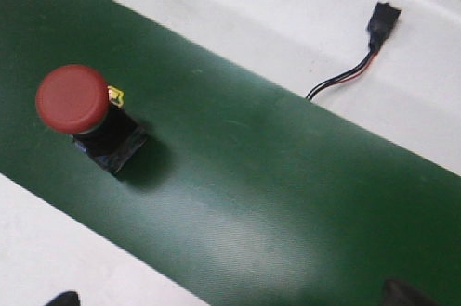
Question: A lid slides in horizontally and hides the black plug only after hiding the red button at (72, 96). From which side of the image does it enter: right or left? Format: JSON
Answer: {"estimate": "left"}

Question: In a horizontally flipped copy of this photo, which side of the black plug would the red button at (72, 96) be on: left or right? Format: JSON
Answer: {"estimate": "right"}

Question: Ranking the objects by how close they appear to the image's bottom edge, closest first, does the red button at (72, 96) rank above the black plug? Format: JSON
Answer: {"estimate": "yes"}

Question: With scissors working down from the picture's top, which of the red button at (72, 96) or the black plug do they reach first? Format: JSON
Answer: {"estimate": "the black plug"}

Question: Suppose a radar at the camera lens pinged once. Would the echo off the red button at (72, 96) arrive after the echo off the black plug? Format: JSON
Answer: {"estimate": "no"}

